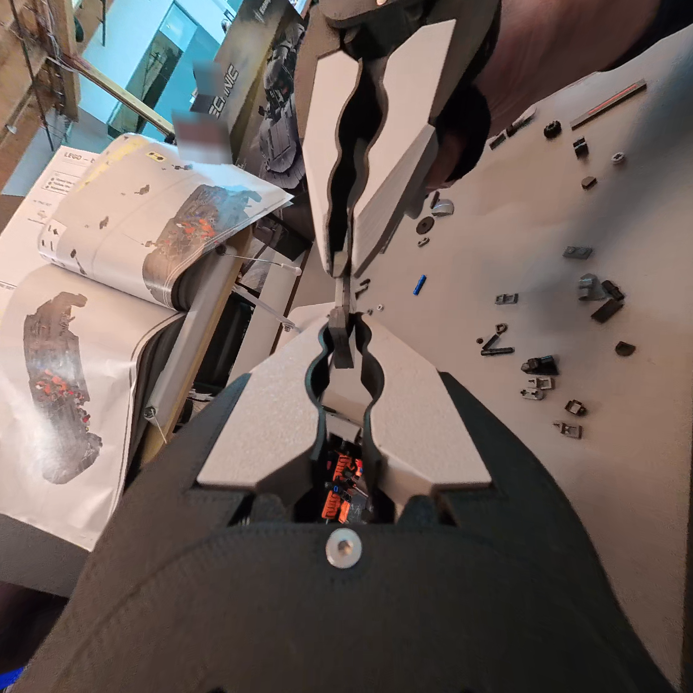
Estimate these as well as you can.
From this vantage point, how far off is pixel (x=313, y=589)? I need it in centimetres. 4.5 cm
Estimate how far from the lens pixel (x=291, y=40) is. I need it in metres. 0.536 m
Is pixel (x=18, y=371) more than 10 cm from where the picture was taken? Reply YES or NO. YES
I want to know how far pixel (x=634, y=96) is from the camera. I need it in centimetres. 23.5 cm
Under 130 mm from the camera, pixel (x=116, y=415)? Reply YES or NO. NO
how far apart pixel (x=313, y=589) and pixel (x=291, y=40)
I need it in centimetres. 78.2 cm
